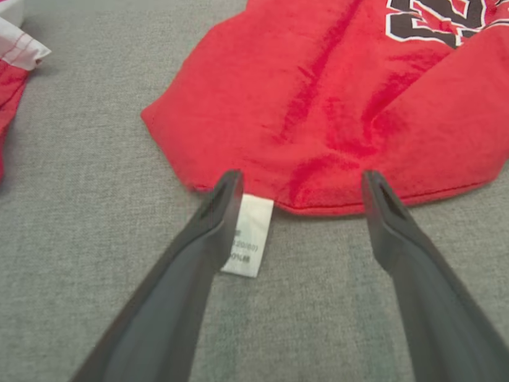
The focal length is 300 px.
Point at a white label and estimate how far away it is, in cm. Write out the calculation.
Location: (247, 235)
Edge pixels: (238, 274), (261, 197)
Apparent size = sqrt((261 - 238)**2 + (274 - 197)**2) = 80 px
Actual size ~ 3.2 cm
Depth = focal length * actual size / apparent size = 300 * 3.2 / 80 = 12.0 cm
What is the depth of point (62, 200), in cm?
14.1
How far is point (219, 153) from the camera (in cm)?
13.3
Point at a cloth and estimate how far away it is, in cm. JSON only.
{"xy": [330, 105], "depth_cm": 16.9}
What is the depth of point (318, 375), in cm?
10.7
